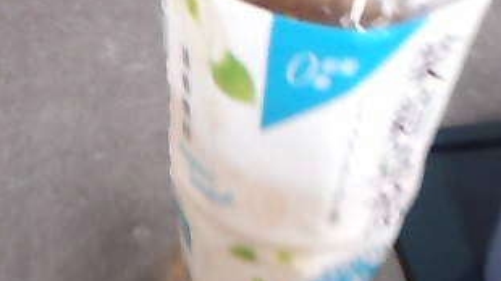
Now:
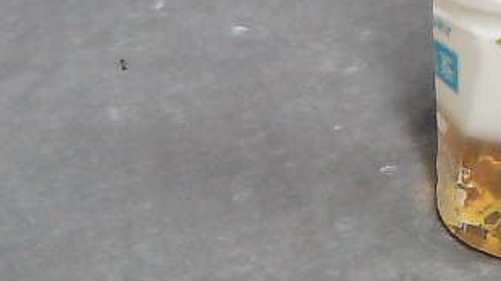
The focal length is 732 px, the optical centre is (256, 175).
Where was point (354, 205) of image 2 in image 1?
out of view
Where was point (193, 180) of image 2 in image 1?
out of view
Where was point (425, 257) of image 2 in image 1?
out of view
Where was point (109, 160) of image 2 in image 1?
out of view
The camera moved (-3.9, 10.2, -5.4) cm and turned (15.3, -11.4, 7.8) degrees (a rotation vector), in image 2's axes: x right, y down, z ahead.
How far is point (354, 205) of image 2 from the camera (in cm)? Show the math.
In image 1: out of view, so can't triangulate
Depth by eye ≈ 30.9 cm
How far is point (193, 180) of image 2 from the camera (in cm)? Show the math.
In image 1: out of view, so can't triangulate
Depth by eye ≈ 34.2 cm
